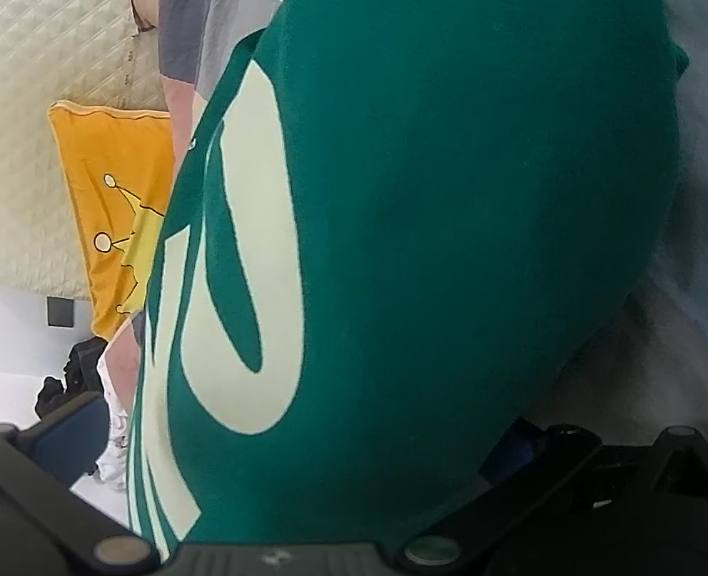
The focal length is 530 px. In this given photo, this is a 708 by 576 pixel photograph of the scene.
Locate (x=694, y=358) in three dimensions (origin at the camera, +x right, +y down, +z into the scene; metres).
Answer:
(0.084, 0.017, 0.109)

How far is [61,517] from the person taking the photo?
0.193 feet

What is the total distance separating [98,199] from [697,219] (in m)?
1.12

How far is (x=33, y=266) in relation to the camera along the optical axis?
48.50 inches

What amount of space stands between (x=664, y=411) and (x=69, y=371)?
5.841 ft

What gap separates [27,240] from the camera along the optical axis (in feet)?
3.87

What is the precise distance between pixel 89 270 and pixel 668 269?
49.88 inches

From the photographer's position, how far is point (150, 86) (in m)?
1.01

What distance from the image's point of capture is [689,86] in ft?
0.36

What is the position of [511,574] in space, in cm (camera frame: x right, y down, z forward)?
(1.9, 3.3, 5.4)

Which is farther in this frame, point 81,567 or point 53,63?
point 53,63

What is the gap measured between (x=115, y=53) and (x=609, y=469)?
1152 mm

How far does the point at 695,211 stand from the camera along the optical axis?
0.11 metres

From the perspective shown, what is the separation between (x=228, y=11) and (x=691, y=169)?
630 millimetres

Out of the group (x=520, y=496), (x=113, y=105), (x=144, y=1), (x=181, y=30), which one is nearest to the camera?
(x=520, y=496)

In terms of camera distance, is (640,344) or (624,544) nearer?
(624,544)

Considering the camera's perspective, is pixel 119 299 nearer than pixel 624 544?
No

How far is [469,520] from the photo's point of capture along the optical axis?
0.07 m

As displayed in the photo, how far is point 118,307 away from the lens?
115.2cm

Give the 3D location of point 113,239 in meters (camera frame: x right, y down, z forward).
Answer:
(-0.523, -0.105, 1.064)

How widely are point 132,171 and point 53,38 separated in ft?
1.18

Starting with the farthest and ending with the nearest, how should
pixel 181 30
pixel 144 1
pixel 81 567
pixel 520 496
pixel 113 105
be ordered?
pixel 113 105 > pixel 144 1 > pixel 181 30 > pixel 520 496 > pixel 81 567

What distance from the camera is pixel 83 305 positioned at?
148.1 centimetres
